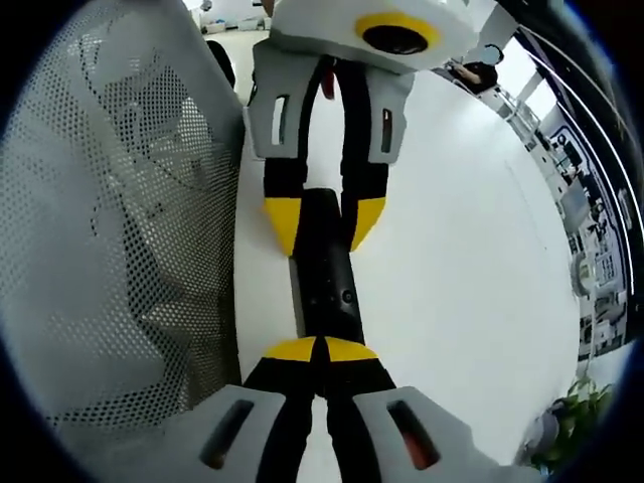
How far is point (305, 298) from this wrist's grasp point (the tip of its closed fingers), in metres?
0.028

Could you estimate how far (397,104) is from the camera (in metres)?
0.096

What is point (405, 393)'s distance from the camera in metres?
0.049

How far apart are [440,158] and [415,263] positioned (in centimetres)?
17.6

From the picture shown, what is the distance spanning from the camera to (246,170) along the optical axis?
0.555 feet

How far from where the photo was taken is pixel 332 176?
18.7 cm

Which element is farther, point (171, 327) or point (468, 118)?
point (468, 118)

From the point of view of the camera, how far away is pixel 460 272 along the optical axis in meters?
0.181

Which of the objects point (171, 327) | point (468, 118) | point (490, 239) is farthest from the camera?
point (468, 118)

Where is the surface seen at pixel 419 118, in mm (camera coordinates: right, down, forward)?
(164, -204, 282)

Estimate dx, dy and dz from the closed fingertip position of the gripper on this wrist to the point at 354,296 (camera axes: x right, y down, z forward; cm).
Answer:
(1.1, -1.9, 0.7)

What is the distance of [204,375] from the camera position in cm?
10.8

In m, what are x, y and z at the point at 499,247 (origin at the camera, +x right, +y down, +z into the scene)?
(0.246, 0.008, 0.214)

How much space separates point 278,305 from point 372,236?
9.3 centimetres

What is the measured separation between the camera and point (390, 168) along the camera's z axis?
21.0 cm

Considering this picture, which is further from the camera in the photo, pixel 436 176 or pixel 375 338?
pixel 436 176

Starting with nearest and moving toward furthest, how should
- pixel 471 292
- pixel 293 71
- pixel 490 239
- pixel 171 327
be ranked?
pixel 293 71, pixel 171 327, pixel 471 292, pixel 490 239

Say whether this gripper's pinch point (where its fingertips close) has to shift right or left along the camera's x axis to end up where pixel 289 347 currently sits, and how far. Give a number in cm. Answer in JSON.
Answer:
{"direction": "left", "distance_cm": 2.6}

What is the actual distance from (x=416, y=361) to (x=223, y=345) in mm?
150

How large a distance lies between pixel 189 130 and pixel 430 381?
289mm

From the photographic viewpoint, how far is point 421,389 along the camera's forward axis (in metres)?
0.130

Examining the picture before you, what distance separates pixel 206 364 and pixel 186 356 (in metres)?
0.016

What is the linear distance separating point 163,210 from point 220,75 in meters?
0.149

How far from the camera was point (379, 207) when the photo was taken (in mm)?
131

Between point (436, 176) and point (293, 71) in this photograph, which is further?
point (436, 176)

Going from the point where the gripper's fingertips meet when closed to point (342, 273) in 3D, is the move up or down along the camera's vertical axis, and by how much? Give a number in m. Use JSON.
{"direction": "up", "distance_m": 0.034}

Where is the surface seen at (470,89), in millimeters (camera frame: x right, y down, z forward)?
(1472, -1492, 1270)
